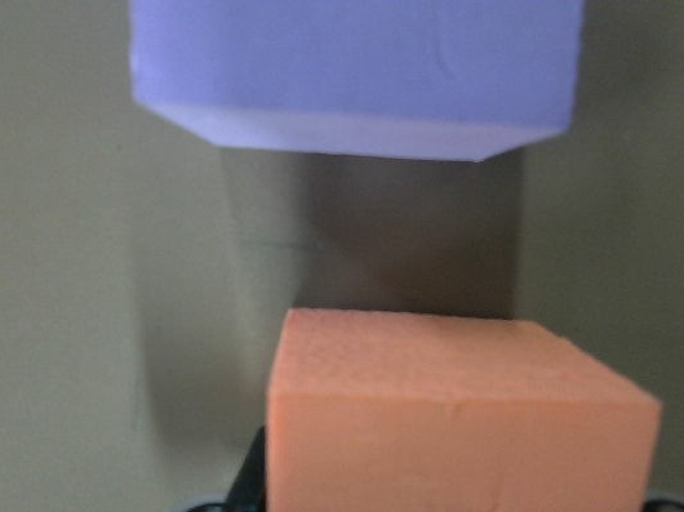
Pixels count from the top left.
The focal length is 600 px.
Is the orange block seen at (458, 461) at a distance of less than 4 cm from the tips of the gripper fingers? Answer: no
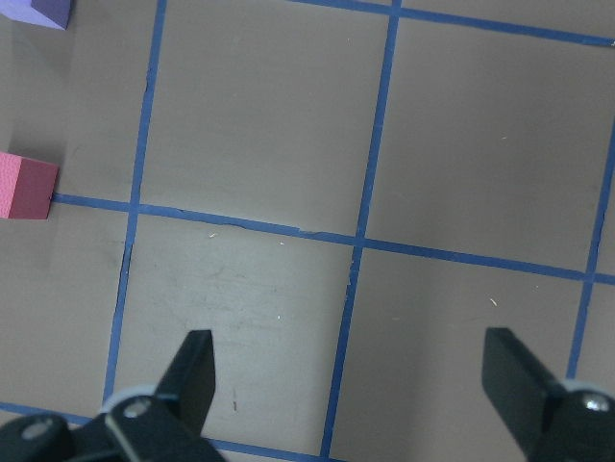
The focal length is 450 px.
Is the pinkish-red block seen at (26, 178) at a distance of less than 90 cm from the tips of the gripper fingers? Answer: yes
